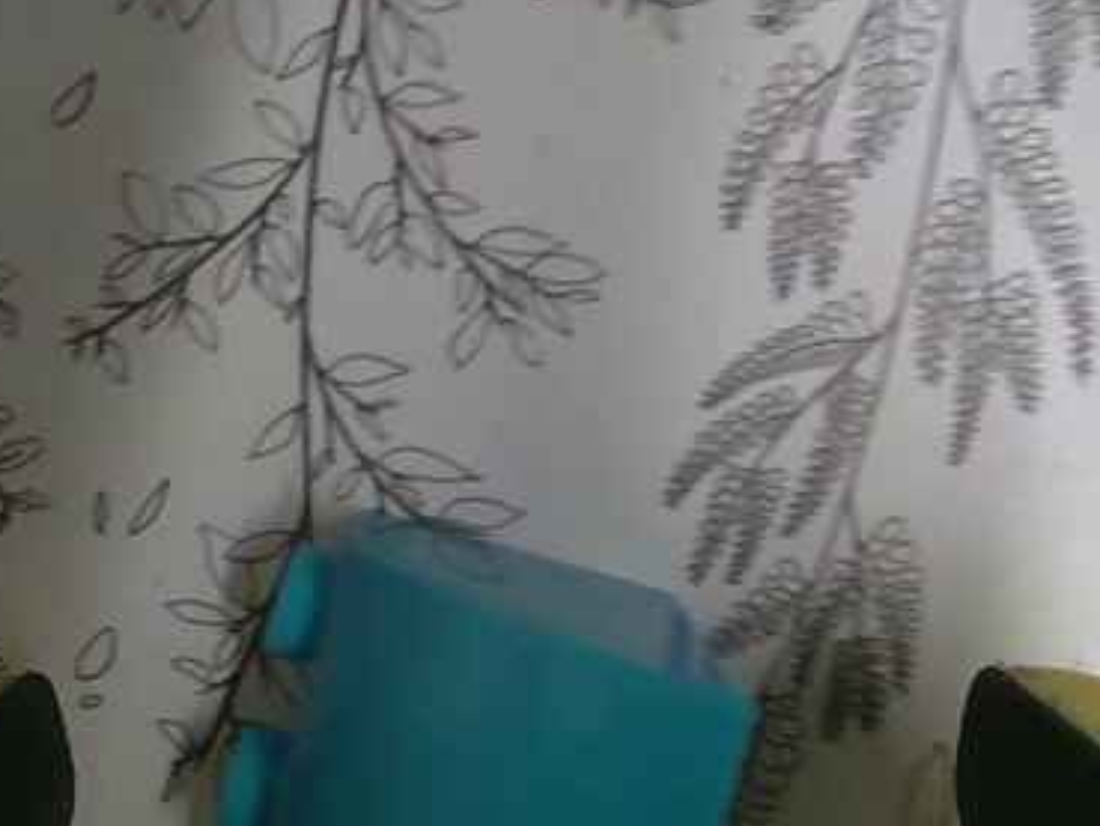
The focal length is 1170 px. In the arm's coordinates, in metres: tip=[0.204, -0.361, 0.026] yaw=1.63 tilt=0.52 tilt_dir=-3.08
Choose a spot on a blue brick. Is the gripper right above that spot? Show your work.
Blue brick: at (481, 779)
Going straight down, the gripper lands at: (512, 728)
Error right in the image ~ -0.002 m
Error up in the image ~ 0.002 m
Image right, in the arm's axes = (cos(yaw), sin(yaw)) = (cos(1.63), sin(1.63)) = (-0.059, 0.998)
Image up, in the arm's axes = (-sin(yaw), cos(yaw)) = (-0.998, -0.059)
Move = error right * image right + error up * image up = -0.002 * (-0.059, 0.998) + 0.002 * (-0.998, -0.059) = (-0.002, -0.002) m
Goal = tip + move = (0.204, -0.361) + (-0.002, -0.002) = (0.202, -0.363) m
Length of the move = sqrt((-0.002)**2 + (-0.002)**2) = 0.003 m
Lined up (within 0.02 m)? 0.003 < 0.02, so yes
